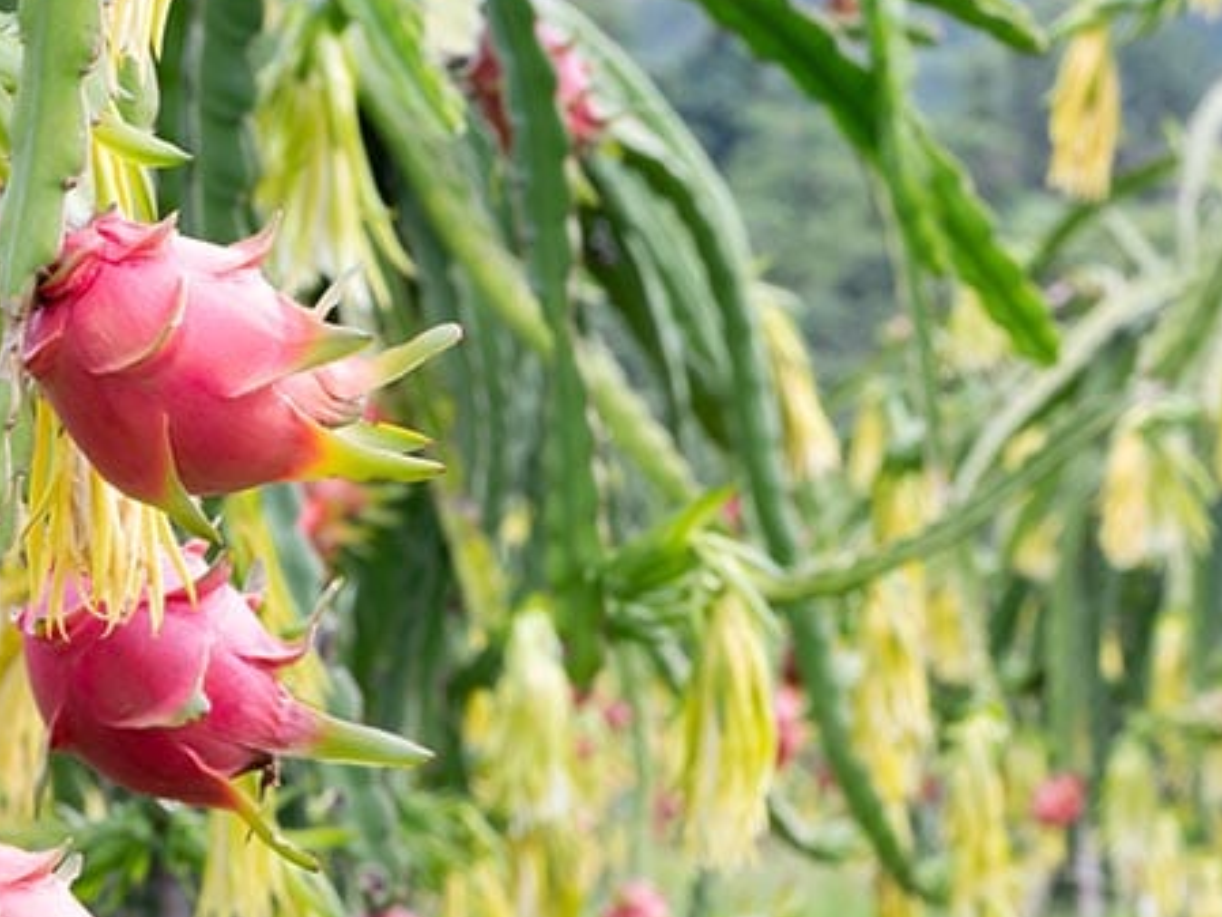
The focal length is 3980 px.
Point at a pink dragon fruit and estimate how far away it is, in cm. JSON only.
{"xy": [210, 368], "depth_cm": 109.1}
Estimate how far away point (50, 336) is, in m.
1.11
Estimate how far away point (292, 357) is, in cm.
109.7
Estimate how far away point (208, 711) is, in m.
1.18
